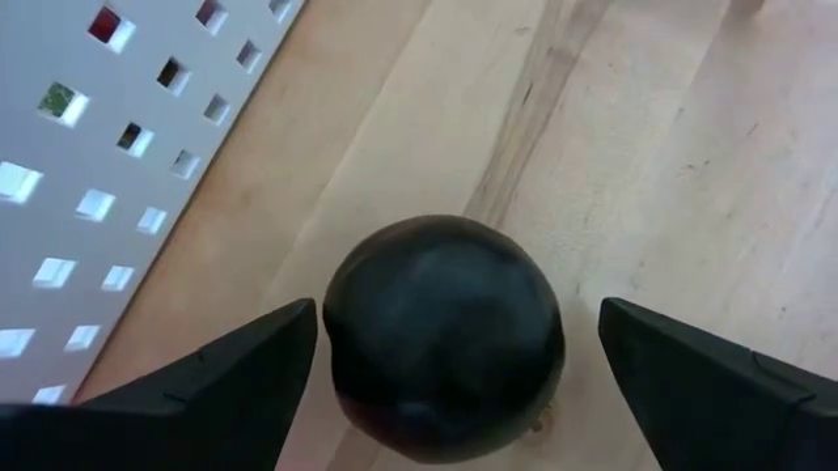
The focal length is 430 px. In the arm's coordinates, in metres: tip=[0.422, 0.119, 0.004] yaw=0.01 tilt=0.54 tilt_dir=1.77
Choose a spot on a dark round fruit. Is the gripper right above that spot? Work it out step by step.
Dark round fruit: at (444, 339)
Going straight down, the gripper lands at: (461, 313)
Gap right in the image ≈ -0.003 m
Gap up in the image ≈ -0.006 m
Image right, in the arm's axes = (cos(yaw), sin(yaw)) = (cos(0.01), sin(0.01)) = (1.000, 0.010)
Image up, in the arm's axes = (-sin(yaw), cos(yaw)) = (-0.010, 1.000)
Move = gap right · image right + gap up · image up = -0.003 · (1.000, 0.010) + (-0.006) · (-0.010, 1.000) = (-0.003, -0.006) m
New position = tip + move = (0.422, 0.119) + (-0.003, -0.006) = (0.419, 0.113) m
Distance to move = √((-0.003)² + (-0.006)²) = 0.007 m
Lined up (within 0.02 m)? 0.007 < 0.02, so yes
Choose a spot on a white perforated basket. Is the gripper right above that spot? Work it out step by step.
White perforated basket: at (119, 145)
Going straight down, the gripper lands at: (461, 313)
Gap right in the image ≈ -0.087 m
Gap up in the image ≈ 0.043 m
Image right, in the arm's axes = (cos(yaw), sin(yaw)) = (cos(0.01), sin(0.01)) = (1.000, 0.010)
Image up, in the arm's axes = (-sin(yaw), cos(yaw)) = (-0.010, 1.000)
Move = gap right · image right + gap up · image up = -0.087 · (1.000, 0.010) + 0.043 · (-0.010, 1.000) = (-0.087, 0.042) m
New position = tip + move = (0.422, 0.119) + (-0.087, 0.042) = (0.335, 0.161) m
Distance to move = √((-0.087)² + 0.042²) = 0.097 m
Lined up (within 0.02 m)? 0.097 ≥ 0.02, so no
